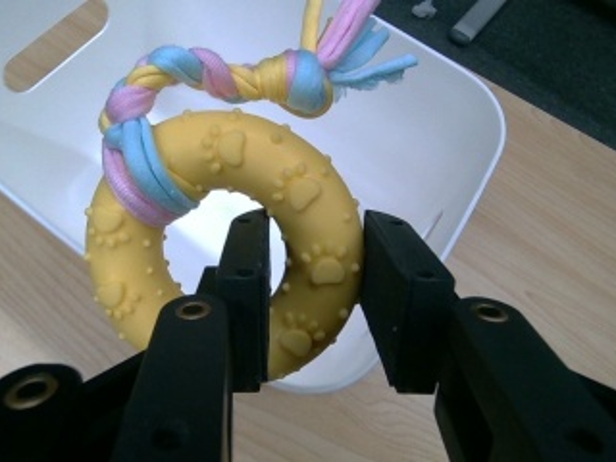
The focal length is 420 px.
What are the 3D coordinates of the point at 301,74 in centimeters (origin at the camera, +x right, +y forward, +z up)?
(-0.2, 9.7, 3.6)

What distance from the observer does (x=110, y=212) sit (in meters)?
0.091

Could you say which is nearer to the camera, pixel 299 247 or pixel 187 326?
pixel 187 326

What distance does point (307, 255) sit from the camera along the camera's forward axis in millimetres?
94

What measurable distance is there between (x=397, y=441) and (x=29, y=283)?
11.21 inches

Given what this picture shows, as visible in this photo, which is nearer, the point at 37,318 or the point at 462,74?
the point at 462,74

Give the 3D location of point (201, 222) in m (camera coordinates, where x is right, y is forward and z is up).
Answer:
(-0.083, 0.321, 0.007)

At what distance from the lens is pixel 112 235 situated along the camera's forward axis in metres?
0.092

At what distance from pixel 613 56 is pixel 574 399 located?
1.555 meters

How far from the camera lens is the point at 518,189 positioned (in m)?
0.368

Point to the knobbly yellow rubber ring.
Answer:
(226, 239)

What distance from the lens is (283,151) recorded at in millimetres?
92

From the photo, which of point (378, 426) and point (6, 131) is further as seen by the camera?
point (378, 426)

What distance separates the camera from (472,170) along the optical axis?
219 millimetres

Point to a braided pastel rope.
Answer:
(206, 81)

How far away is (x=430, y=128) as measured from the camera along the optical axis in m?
0.255

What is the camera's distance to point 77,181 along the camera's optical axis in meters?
0.315

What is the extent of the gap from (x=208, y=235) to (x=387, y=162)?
0.145 m

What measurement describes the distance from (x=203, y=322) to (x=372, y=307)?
0.132 ft

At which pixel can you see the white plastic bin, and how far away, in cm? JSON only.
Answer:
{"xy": [453, 124], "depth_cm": 23.6}
